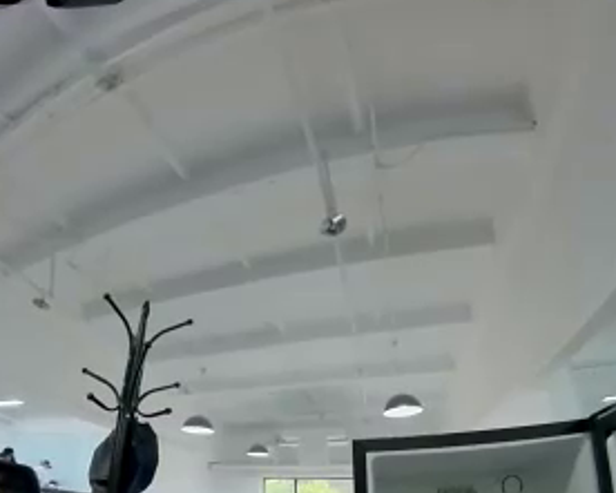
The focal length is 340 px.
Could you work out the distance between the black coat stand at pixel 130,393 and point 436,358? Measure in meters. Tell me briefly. approx 5.72m
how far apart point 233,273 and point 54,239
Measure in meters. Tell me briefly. They're about 2.42m apart.
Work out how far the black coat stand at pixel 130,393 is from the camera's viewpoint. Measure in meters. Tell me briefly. That's 1.02m.
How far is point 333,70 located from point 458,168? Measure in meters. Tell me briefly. 1.61m or so.
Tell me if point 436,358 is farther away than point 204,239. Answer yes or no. Yes
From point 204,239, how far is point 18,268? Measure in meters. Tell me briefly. Close to 2.78m.
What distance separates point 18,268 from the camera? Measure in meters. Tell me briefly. Estimated at 3.77m.
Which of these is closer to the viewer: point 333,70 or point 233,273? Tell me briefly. Point 333,70, by the look of it.
